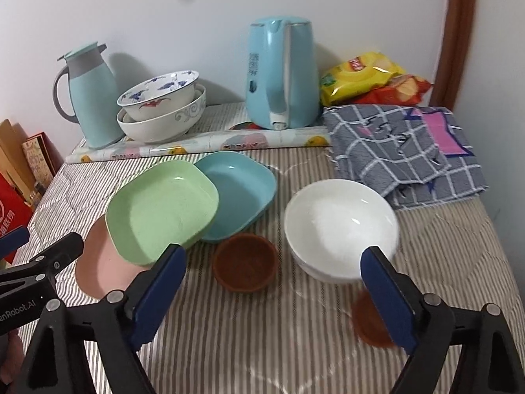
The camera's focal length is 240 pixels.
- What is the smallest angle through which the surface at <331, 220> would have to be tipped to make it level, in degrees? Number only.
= 33
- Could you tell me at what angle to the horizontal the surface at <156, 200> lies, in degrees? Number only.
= 11
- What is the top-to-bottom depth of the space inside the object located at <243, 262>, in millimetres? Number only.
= 21
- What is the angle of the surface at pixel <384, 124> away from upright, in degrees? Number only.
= 51
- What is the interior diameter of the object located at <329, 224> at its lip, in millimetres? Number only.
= 113
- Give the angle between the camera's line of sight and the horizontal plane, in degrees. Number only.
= 50
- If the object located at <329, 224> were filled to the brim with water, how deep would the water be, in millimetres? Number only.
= 45
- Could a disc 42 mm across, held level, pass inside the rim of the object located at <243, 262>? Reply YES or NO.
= YES
